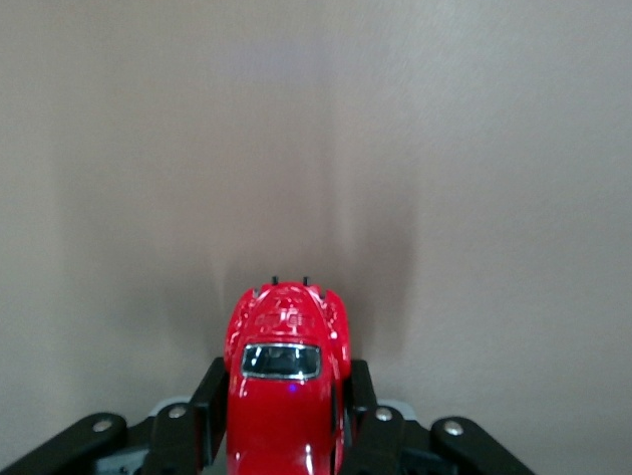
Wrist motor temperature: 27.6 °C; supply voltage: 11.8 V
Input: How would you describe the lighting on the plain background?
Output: Dim and soft, with blurry shadows
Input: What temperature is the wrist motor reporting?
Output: The wrist motor is reporting 27.6 °C.
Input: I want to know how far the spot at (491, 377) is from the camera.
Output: 15.4 cm.
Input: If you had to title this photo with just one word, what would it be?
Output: Gripped
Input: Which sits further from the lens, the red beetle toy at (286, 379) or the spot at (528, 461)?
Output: The spot at (528, 461).
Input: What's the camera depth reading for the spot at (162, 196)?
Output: 15.3 cm.
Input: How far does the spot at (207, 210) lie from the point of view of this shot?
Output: 15.3 cm.
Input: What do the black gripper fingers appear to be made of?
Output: They look like black plastic held together with metal screws.
